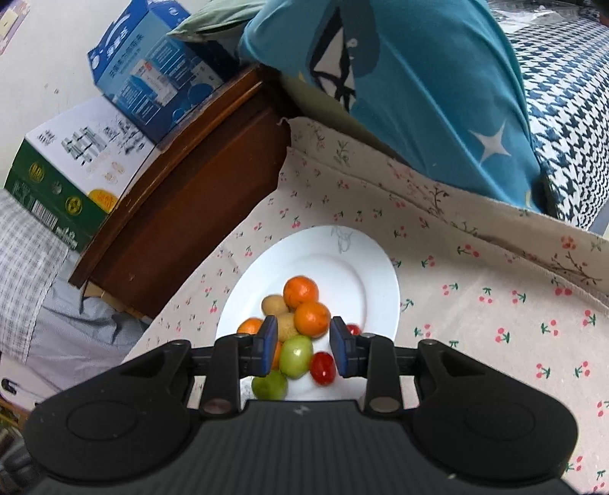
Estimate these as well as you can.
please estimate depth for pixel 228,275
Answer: 37.5 centimetres.
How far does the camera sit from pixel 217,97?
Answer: 31.7 centimetres.
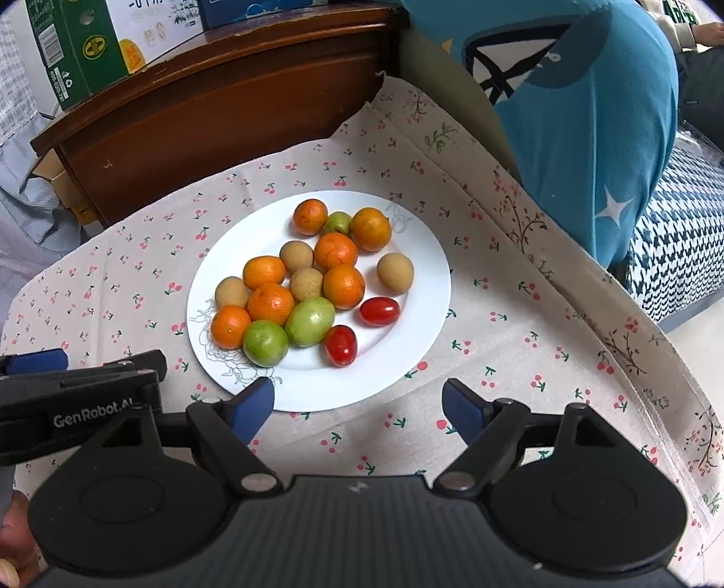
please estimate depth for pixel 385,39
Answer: 30.0 centimetres.
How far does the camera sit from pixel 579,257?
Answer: 17.6 centimetres.
